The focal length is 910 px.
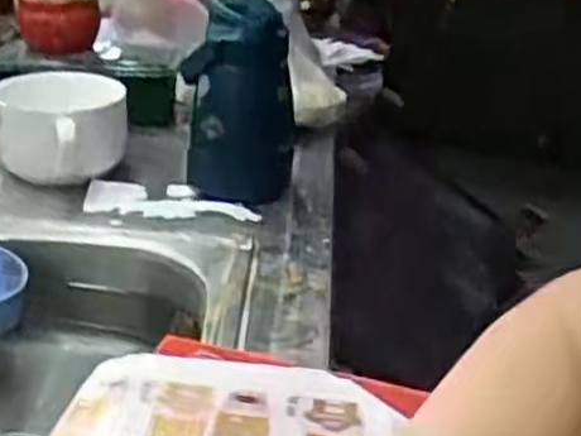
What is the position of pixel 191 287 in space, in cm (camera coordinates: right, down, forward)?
(-9.1, 6.3, 82.3)

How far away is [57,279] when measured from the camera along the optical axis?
2.856 feet

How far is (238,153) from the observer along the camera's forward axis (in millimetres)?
957

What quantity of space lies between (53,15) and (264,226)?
470 mm

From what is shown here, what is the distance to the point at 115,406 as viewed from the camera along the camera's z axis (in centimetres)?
60.3

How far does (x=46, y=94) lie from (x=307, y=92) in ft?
1.039

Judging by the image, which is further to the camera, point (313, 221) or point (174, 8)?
point (174, 8)

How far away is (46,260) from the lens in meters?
0.862

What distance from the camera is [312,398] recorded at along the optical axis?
613 millimetres

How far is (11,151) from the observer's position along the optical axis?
944mm

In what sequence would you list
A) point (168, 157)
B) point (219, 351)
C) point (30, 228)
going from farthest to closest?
point (168, 157) → point (30, 228) → point (219, 351)

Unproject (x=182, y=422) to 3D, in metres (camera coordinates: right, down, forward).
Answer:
(-0.071, 0.134, 0.586)

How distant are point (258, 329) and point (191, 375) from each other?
99mm

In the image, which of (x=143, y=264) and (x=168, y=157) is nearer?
(x=143, y=264)

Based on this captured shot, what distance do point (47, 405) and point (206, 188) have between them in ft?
0.988

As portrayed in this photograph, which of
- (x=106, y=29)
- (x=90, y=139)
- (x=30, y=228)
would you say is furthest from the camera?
(x=106, y=29)

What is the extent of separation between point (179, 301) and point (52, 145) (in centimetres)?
22.6

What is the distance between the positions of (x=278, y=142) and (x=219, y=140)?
0.249 ft

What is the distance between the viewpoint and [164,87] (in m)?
1.174

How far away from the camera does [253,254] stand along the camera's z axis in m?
0.842

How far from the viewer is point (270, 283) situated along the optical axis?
800 mm

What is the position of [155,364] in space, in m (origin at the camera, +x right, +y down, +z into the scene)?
(-0.094, 0.103, 0.628)

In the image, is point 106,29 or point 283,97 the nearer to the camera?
point 283,97
